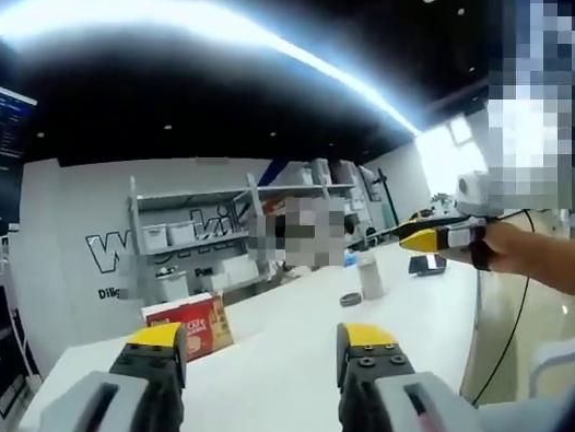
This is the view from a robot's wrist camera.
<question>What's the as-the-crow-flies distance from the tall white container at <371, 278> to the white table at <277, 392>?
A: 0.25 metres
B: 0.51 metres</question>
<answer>B</answer>
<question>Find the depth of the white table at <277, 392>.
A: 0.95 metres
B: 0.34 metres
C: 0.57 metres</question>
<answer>B</answer>
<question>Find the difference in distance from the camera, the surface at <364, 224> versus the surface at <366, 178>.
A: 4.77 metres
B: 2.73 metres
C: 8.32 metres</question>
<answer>B</answer>
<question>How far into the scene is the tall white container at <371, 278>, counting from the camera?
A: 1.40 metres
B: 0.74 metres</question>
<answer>B</answer>
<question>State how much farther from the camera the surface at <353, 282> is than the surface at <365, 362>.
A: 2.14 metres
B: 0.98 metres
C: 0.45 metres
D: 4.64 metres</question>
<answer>B</answer>
